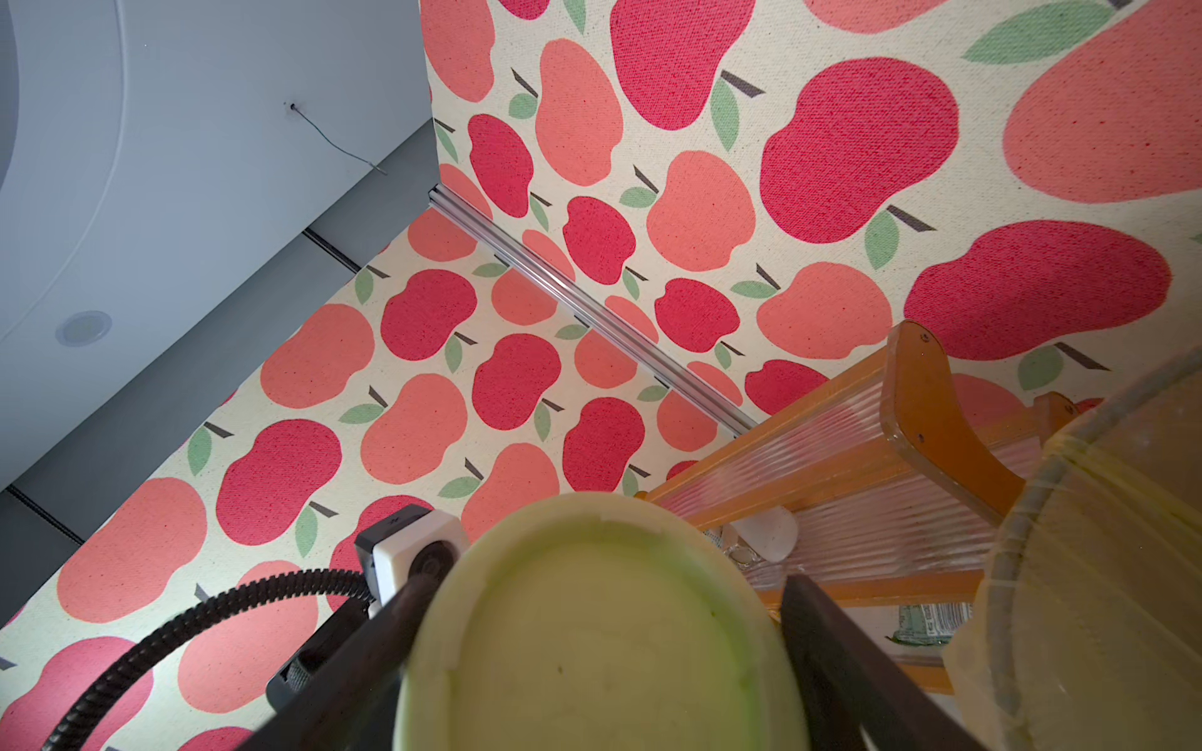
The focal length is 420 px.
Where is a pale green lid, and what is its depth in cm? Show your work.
Location: (598, 634)
Endpoints: (423, 622), (771, 622)
Span in the image = 771 − 423 = 348 px
True span ≈ 6.9 cm
Depth = focal length × true span ÷ span in the image = 420 × 6.9 ÷ 348 = 8.3 cm
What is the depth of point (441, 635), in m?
0.077
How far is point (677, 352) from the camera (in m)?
0.826
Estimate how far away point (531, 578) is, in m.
0.088
